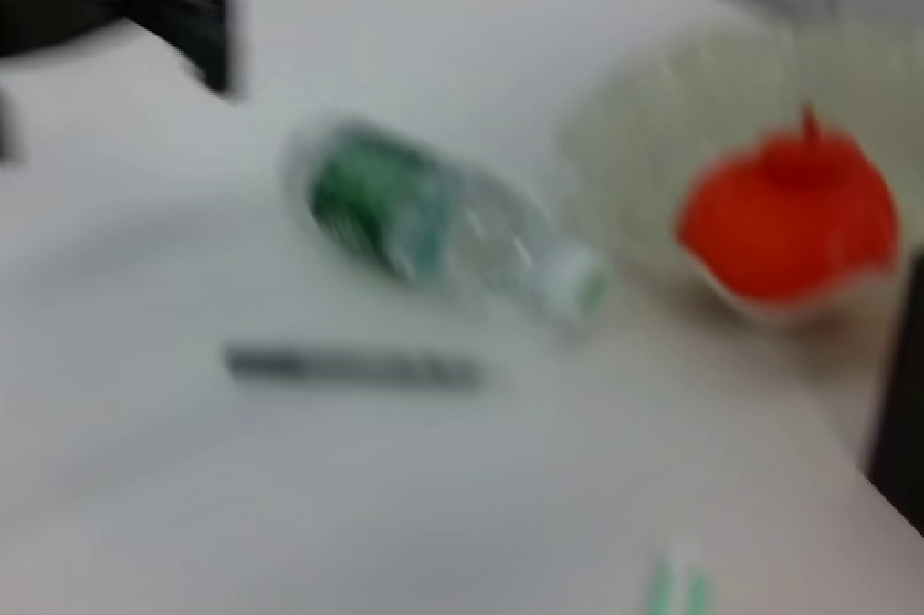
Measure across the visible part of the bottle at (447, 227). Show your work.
Physical span ~ 6.0 cm
Edge pixels: (421, 287), (473, 168)
Apparent span = sqrt((473 - 421)**2 + (287 - 168)**2) = 130 px
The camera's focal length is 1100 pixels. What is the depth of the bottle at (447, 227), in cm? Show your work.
Distance = focal length * physical span / apparent span = 1100 * 6.0 / 130 = 50.8 cm
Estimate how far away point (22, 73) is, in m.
0.78
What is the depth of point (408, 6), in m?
0.77
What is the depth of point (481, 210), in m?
0.48
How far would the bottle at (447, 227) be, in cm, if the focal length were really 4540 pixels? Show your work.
Distance = focal length * physical span / apparent span = 4540 * 6.0 / 130 = 209.5 cm
